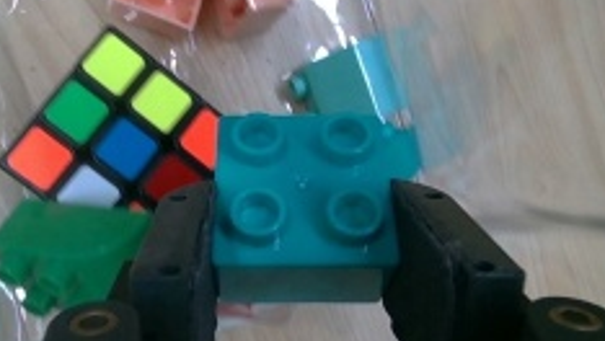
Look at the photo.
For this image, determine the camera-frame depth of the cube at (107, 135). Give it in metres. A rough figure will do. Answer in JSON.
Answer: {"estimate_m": 0.17}
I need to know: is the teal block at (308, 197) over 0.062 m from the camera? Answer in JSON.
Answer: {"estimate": true}
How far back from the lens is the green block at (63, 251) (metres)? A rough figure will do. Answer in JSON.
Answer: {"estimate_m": 0.14}
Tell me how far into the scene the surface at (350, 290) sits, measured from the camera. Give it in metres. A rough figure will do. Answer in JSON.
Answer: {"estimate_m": 0.09}
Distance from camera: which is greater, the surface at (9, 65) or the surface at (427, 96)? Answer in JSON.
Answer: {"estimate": "surface at (427, 96)"}
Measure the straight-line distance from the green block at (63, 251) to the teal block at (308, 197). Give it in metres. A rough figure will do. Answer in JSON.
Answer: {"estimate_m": 0.08}
